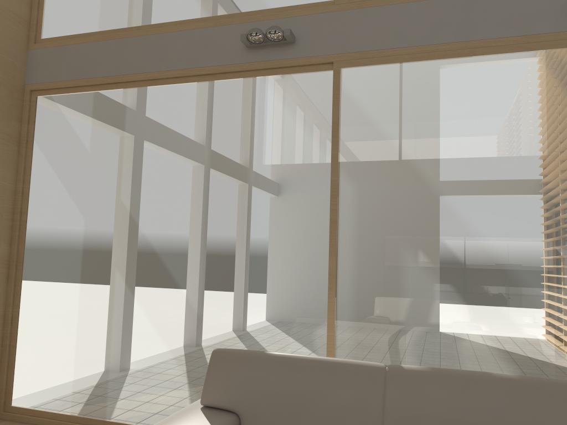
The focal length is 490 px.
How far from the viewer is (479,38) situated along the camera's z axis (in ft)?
9.95

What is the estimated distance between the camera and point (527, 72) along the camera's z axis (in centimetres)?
293

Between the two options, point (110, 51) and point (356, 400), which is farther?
point (110, 51)

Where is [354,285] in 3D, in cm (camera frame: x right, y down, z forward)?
(45, 46, 311)

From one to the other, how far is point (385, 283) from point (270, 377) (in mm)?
1055

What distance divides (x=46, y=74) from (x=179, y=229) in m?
1.81

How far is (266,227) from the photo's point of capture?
3359mm

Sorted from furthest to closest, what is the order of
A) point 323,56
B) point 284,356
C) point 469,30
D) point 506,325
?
point 323,56 > point 469,30 > point 506,325 > point 284,356

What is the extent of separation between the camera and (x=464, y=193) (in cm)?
297

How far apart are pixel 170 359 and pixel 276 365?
1378mm

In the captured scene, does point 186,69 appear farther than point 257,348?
Yes

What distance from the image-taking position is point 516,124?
2.92 m

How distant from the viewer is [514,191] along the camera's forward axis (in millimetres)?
2885

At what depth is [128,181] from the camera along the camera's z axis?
3734 mm

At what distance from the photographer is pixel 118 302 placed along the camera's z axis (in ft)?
12.0

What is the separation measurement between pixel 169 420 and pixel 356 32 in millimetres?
2590

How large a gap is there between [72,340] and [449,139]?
308 cm

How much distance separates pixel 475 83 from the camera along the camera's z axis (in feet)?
9.89

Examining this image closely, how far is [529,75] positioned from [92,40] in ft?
10.6

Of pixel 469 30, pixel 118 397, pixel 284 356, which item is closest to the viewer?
pixel 284 356

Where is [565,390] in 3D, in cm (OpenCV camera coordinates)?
(115, 73, 200)

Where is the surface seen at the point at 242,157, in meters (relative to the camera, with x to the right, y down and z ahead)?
(-0.29, -0.38, 3.46)

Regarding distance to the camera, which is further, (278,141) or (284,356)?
(278,141)
